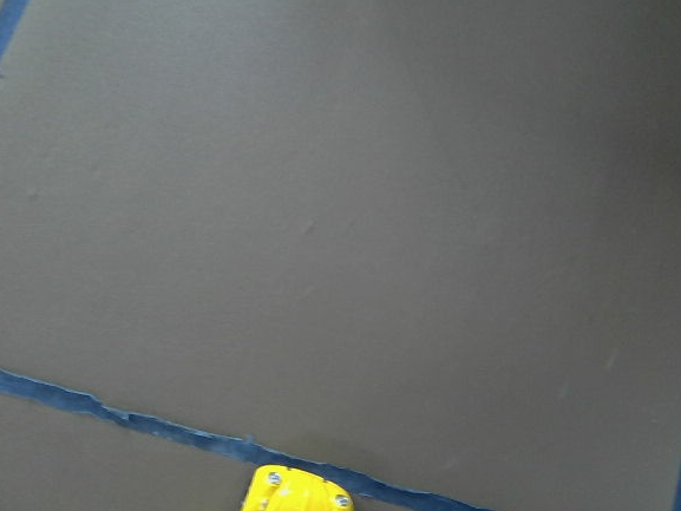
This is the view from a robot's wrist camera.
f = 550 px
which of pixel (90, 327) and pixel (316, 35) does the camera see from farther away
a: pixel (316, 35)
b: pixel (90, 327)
a: pixel (316, 35)

